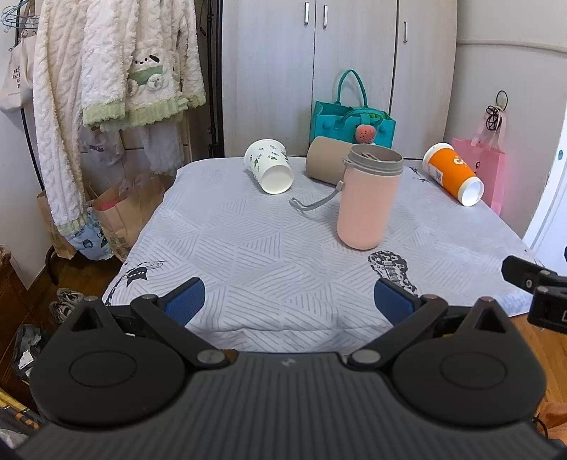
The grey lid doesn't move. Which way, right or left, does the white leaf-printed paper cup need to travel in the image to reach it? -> Right
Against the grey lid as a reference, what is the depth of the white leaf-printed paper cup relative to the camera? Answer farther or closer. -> Farther
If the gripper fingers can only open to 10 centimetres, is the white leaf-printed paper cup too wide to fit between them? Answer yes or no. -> No
